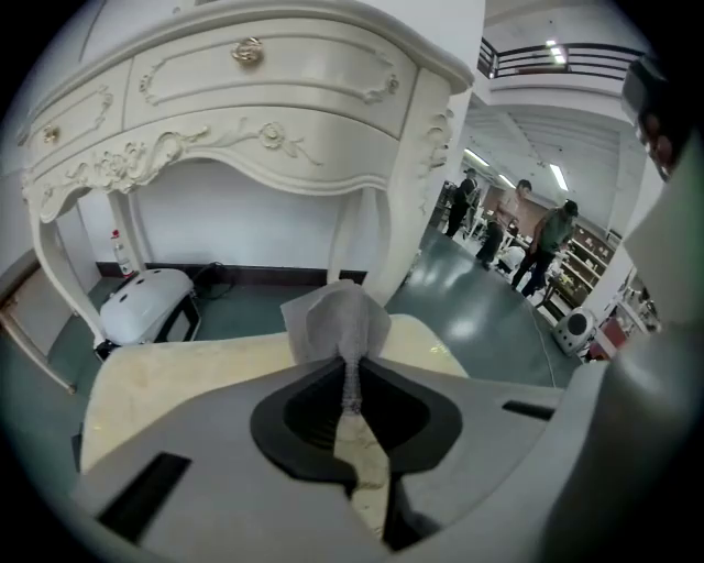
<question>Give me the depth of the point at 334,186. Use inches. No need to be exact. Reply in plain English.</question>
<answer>The camera is separated from the point at 334,186 by 7 inches.</answer>
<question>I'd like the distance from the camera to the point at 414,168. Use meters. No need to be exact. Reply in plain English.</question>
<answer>Relative to the camera, the point at 414,168 sits at a depth of 0.21 meters.</answer>
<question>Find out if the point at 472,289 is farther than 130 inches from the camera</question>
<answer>no</answer>
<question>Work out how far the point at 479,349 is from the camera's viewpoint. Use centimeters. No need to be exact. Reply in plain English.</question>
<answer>The point at 479,349 is at a depth of 86 centimeters.</answer>
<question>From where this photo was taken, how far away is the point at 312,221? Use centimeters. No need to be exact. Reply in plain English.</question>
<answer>The point at 312,221 appears at a camera distance of 65 centimeters.</answer>
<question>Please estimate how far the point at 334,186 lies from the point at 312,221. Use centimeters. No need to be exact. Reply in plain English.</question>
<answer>The point at 334,186 and the point at 312,221 are 51 centimeters apart.</answer>
